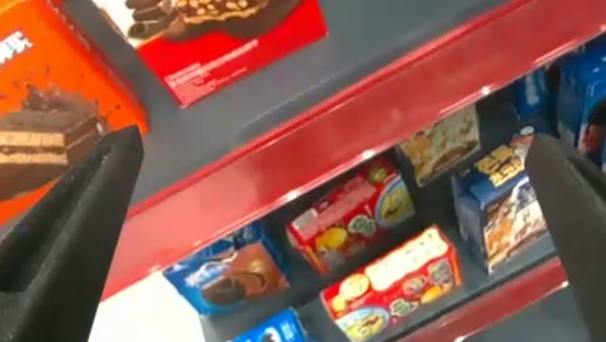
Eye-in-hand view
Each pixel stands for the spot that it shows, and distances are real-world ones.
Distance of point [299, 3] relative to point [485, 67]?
roughly 107 mm
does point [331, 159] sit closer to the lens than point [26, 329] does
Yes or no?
no
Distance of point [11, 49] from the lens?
roughly 220 mm
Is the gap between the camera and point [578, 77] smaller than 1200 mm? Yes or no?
yes
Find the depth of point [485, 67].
roughly 272 mm
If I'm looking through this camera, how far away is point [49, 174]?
roughly 279 mm
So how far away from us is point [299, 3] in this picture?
roughly 266 mm
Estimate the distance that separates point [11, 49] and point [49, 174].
roughly 83 mm
